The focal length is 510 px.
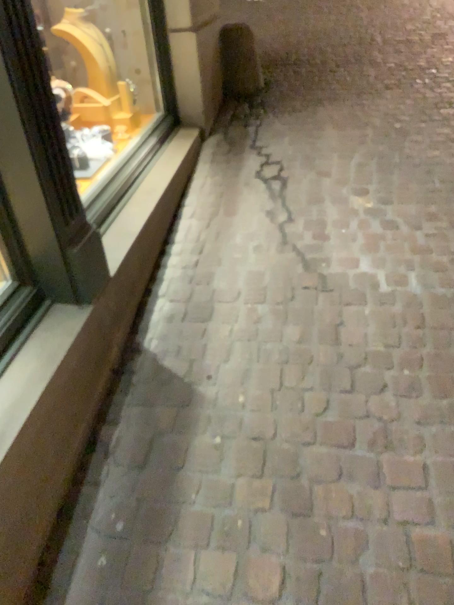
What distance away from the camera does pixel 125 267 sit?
186cm

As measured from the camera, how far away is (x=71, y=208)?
4.99 feet

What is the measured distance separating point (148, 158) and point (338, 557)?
210 cm

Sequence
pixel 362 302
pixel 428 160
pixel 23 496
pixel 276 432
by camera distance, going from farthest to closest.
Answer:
pixel 428 160 > pixel 362 302 > pixel 276 432 > pixel 23 496

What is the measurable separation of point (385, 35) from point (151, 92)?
9.41ft

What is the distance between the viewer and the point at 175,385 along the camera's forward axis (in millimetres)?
1648

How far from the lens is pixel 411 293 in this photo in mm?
1902

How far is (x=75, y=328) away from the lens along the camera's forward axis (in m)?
1.49

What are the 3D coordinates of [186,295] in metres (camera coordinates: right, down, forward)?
(-0.15, 0.00, 2.01)

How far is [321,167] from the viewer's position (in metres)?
2.78

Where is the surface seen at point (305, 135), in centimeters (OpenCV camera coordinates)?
(49, -100, 315)

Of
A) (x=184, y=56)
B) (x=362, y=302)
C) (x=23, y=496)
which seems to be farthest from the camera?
(x=184, y=56)

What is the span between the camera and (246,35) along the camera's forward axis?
11.9 ft

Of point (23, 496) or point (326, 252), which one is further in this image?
point (326, 252)

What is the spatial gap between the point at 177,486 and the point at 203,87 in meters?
2.46

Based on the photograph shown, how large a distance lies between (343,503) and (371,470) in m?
0.13

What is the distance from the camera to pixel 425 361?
1.63 metres

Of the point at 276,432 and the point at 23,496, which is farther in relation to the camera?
the point at 276,432

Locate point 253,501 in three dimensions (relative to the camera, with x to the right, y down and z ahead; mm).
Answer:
(70, 527, 1312)

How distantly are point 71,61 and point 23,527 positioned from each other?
2726 mm

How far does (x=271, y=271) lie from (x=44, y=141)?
1034mm

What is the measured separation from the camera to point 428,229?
87.8 inches

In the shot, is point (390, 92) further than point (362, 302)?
Yes
